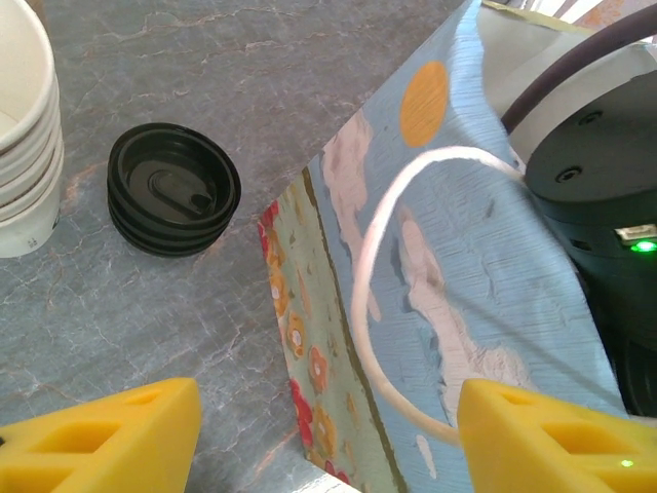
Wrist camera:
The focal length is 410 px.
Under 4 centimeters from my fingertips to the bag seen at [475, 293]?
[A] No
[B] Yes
A
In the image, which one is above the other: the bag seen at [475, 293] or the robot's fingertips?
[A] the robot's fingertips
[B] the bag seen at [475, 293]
B
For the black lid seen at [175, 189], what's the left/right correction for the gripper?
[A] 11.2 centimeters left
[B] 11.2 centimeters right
A
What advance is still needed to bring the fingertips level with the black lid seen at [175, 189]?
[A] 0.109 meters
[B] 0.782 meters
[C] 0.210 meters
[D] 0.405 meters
C
